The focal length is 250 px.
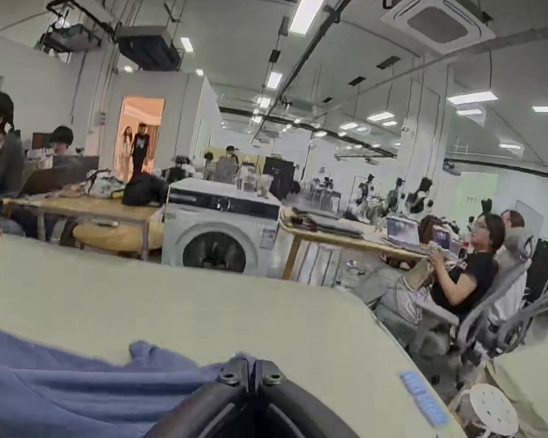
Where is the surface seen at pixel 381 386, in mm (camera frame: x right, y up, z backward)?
(288, -413, -513)

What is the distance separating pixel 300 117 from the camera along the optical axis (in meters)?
8.330

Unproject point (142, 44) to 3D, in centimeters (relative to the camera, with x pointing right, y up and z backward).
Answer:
(-241.4, 354.0, -379.1)

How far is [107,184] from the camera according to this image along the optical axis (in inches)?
43.67

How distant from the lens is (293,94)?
8067 mm

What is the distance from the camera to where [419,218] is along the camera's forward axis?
12.021 ft

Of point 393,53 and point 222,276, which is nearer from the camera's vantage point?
point 222,276

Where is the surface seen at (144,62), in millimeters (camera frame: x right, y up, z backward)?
(-2740, 3624, -4511)

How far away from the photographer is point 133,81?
16.402 ft

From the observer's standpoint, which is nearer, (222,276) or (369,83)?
(222,276)

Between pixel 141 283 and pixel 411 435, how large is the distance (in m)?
0.890

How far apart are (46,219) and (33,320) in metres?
1.211

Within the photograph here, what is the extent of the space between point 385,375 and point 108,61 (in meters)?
7.022

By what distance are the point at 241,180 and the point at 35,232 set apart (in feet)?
4.412

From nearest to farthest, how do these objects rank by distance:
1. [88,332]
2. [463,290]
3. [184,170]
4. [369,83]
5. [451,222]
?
[88,332] → [463,290] → [184,170] → [451,222] → [369,83]

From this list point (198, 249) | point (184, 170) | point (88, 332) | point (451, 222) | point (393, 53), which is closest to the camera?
point (88, 332)

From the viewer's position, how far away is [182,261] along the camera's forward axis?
1275 mm

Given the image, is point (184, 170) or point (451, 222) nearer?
point (184, 170)

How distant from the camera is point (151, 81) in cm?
509.9

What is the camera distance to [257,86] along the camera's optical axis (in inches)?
312.20

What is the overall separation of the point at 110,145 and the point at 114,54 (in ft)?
7.656

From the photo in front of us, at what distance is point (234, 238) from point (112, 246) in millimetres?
737

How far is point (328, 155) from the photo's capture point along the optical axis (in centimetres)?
807.8
